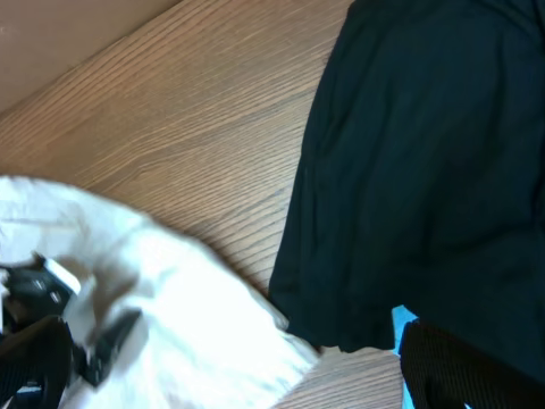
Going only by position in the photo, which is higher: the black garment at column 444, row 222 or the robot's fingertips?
the black garment at column 444, row 222
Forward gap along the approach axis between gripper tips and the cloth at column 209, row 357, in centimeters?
22.0
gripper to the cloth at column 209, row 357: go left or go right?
left
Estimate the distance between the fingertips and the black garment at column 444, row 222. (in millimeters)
286
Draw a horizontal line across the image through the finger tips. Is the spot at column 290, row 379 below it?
yes
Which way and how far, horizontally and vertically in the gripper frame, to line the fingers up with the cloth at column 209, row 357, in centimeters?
2.9 left / 24.5 down
